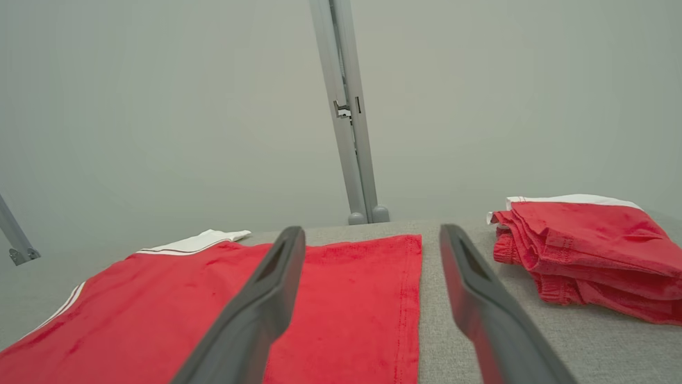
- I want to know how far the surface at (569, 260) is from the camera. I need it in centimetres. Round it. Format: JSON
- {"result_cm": 24}
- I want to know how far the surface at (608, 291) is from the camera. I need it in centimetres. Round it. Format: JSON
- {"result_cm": 24}
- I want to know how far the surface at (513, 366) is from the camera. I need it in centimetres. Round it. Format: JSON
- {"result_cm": 6}
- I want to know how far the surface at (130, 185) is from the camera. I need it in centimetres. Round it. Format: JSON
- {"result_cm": 85}
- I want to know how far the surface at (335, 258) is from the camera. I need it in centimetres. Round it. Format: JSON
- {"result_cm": 37}
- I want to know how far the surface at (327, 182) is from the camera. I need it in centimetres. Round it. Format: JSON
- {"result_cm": 78}
